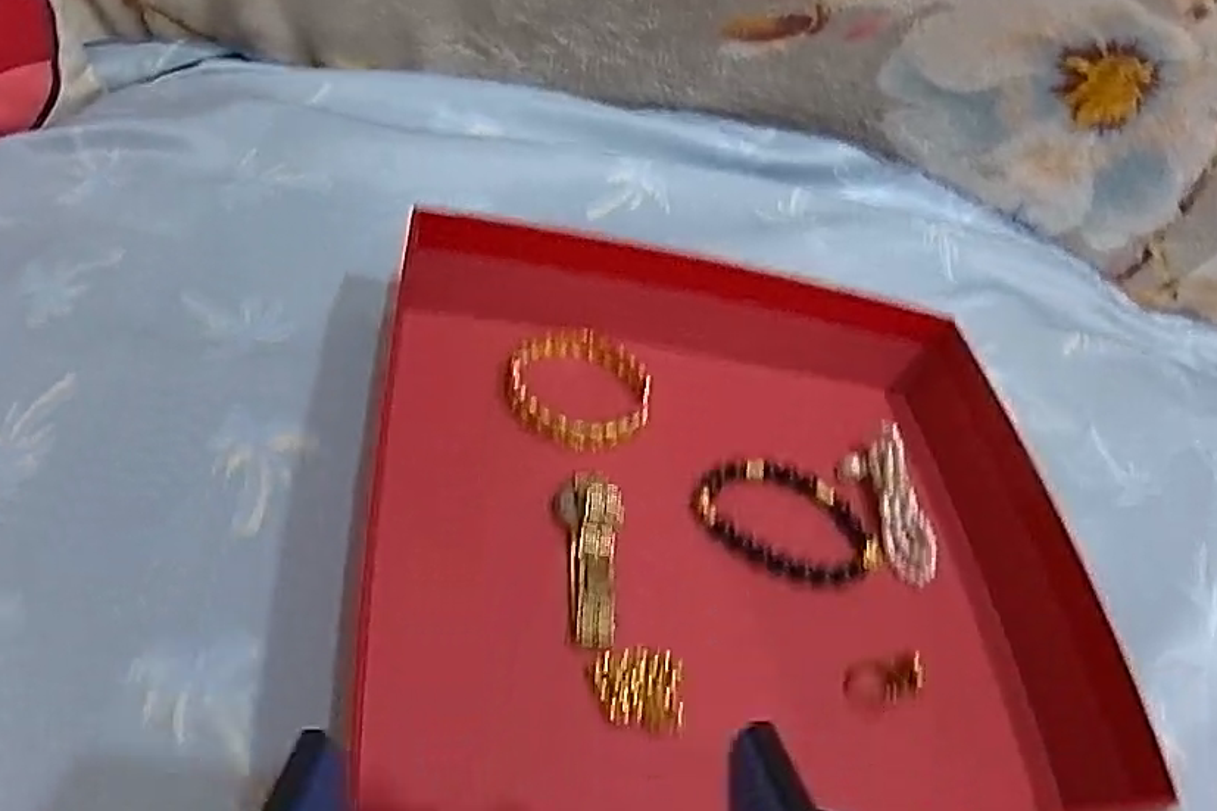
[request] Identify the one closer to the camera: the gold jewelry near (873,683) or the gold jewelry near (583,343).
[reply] The gold jewelry near (873,683).
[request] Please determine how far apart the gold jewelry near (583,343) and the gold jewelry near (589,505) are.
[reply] 3.6 inches.
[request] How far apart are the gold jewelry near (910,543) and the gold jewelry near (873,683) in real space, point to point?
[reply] 2.7 inches.
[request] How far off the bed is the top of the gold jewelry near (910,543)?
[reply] 0.7 inches.
